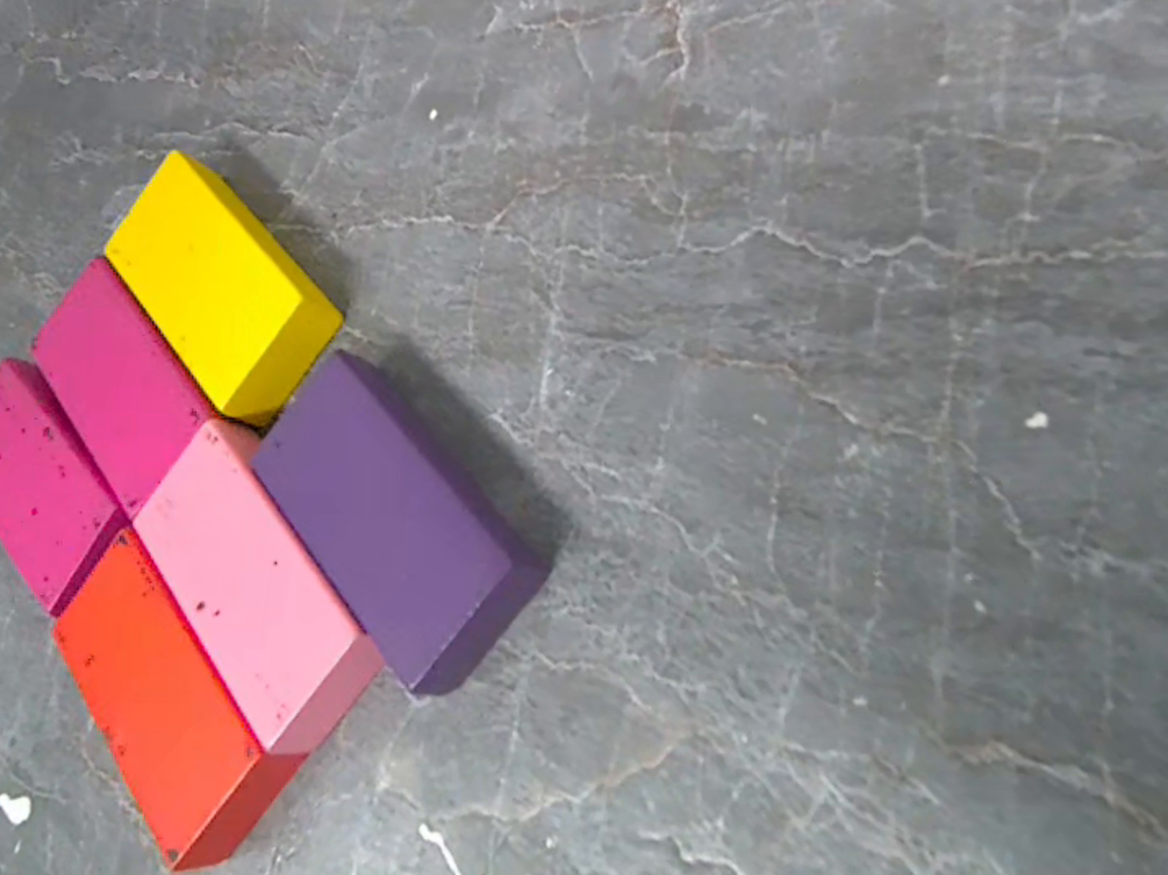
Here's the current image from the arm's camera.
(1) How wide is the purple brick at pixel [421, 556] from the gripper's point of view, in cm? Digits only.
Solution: 3.2
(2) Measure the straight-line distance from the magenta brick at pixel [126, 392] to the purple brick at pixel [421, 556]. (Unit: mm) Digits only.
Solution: 90
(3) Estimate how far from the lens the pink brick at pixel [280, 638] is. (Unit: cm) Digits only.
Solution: 20.9
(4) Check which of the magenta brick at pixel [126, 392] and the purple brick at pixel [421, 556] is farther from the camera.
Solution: magenta brick
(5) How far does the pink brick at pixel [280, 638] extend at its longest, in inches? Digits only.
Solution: 2.4
